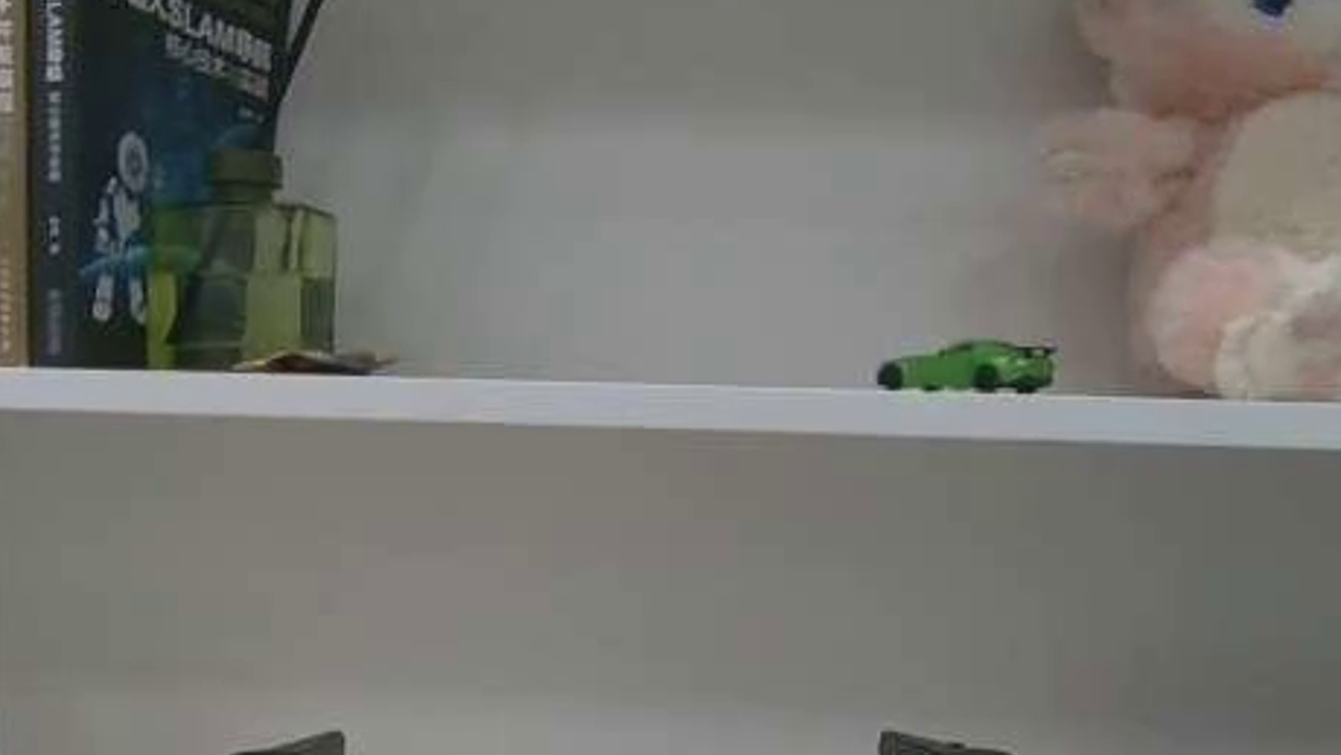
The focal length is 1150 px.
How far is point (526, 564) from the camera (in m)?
0.725
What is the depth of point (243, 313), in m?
0.598
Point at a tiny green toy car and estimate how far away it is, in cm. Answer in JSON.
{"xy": [966, 368], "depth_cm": 51.9}
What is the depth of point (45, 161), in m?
0.541
